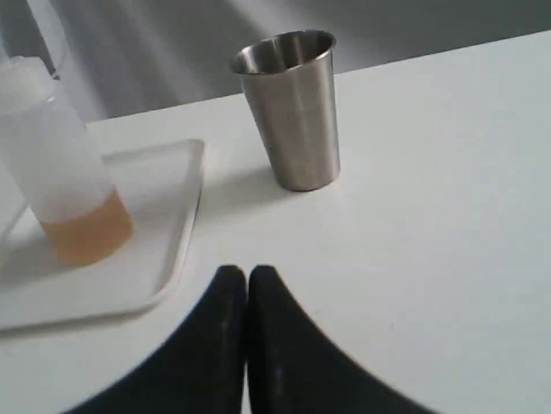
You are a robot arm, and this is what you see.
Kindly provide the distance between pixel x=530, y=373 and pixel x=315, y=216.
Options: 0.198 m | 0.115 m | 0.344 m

0.198 m

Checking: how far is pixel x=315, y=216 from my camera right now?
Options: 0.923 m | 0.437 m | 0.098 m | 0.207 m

0.437 m

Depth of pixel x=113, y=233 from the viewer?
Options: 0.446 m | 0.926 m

0.446 m

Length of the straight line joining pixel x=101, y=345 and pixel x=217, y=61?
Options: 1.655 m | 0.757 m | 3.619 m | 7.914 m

0.757 m

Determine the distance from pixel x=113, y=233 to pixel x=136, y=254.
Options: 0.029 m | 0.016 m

0.029 m

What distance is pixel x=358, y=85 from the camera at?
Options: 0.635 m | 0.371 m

0.635 m

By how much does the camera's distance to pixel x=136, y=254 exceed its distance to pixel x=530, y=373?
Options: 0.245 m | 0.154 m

0.154 m

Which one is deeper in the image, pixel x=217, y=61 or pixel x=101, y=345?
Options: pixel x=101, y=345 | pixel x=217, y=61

pixel x=217, y=61

